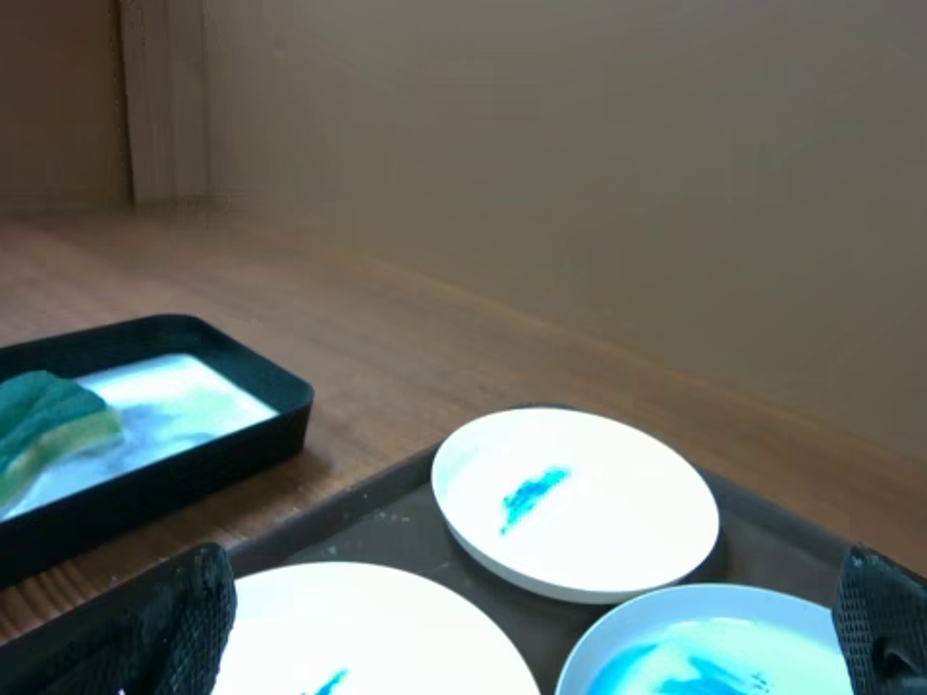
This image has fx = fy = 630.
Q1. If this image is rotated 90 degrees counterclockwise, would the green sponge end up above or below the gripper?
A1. below

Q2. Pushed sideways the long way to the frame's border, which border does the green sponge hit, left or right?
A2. right

